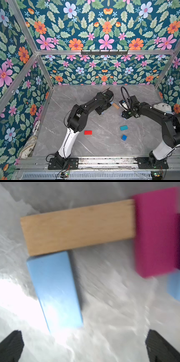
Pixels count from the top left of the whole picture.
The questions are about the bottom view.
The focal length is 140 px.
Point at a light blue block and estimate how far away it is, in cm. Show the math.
Position in the image: (55, 293)
Endpoints: (48, 254), (65, 330)
Span in the image = sqrt((65 - 48)^2 + (330 - 254)^2) = 78 px
Real span: about 6.2 cm
Distance = focal length * real span / span in the image = 140 * 6.2 / 78 = 11.1 cm
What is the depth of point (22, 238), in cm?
10.5
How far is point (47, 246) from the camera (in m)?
0.10
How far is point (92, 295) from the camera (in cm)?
12.7
